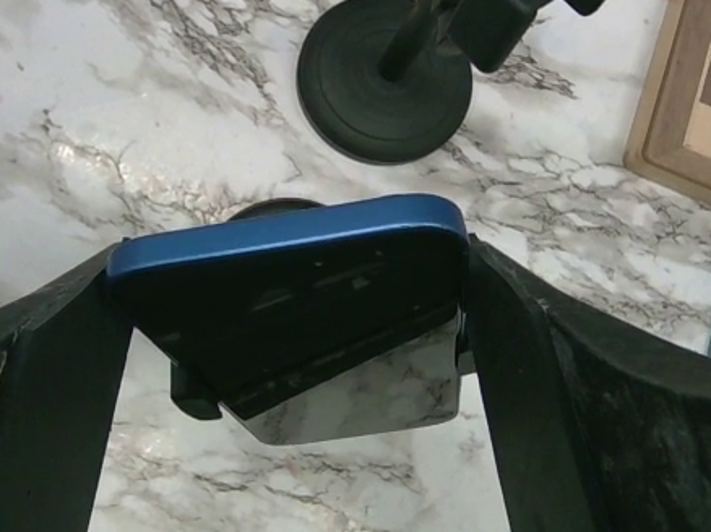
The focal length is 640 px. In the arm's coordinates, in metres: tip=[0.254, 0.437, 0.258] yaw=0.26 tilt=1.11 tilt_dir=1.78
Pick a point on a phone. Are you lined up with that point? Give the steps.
Phone: pixel (291, 287)
Going straight down, the gripper lands at: (299, 259)
Error right in the image: about -0.002 m
Error up in the image: about -0.008 m
Image right, in the arm's axes = (cos(yaw), sin(yaw)) = (cos(0.26), sin(0.26)) = (0.966, 0.257)
Image up, in the arm's axes = (-sin(yaw), cos(yaw)) = (-0.257, 0.966)
Move = error right * image right + error up * image up = -0.002 * (0.966, 0.257) + (-0.008) * (-0.257, 0.966) = (0.000, -0.008) m
New position = tip + move = (0.254, 0.437) + (0.000, -0.008) = (0.254, 0.429) m
Length of the move = sqrt(0.000^2 + (-0.008)^2) = 0.008 m
Lined up (within 0.02 m)? 0.008 < 0.02, so yes
